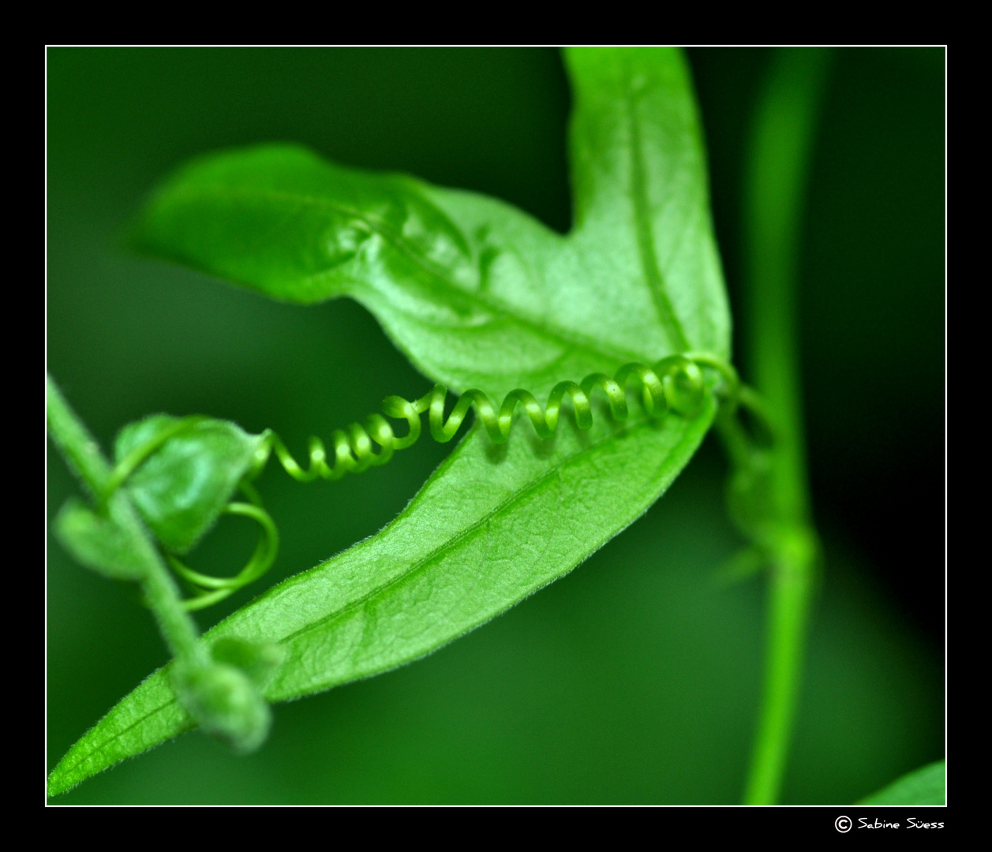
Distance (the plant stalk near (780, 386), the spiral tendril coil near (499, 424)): 5 centimeters.
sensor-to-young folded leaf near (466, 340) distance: 11 centimeters.
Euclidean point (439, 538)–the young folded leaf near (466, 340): 2 centimeters.
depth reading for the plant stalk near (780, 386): 14 centimeters.
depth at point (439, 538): 10 centimeters.
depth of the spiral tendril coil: 10 centimeters.
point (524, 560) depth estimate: 10 centimeters.
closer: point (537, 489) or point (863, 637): Point (537, 489).
